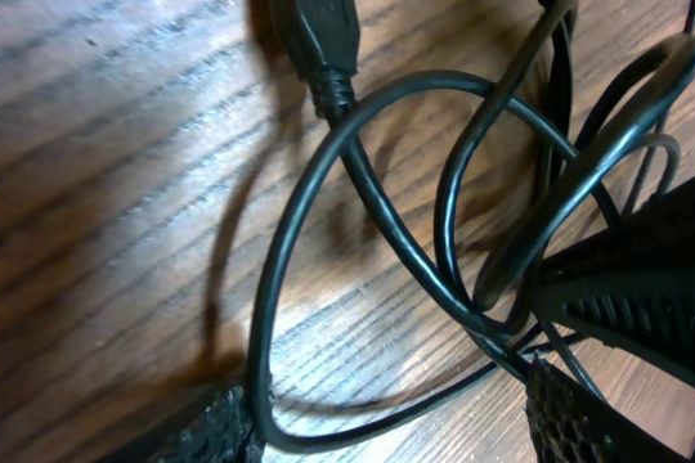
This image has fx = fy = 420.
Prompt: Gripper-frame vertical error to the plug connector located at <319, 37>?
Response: up 7.0 cm

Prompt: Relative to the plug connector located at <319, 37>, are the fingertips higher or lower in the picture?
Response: lower

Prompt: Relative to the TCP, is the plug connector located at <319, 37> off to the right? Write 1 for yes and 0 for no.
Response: 0

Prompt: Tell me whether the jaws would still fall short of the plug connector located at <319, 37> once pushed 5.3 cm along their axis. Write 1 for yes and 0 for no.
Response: 0

